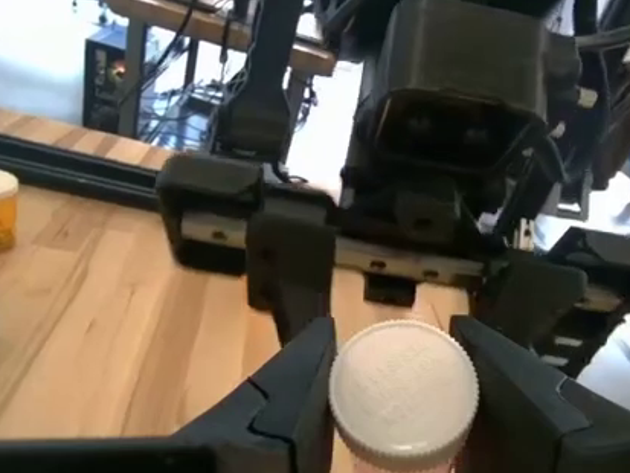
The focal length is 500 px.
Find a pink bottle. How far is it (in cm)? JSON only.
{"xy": [401, 403], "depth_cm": 8.0}
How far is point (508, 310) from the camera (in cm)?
16.9
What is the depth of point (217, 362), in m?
0.427
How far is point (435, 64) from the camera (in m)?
0.137
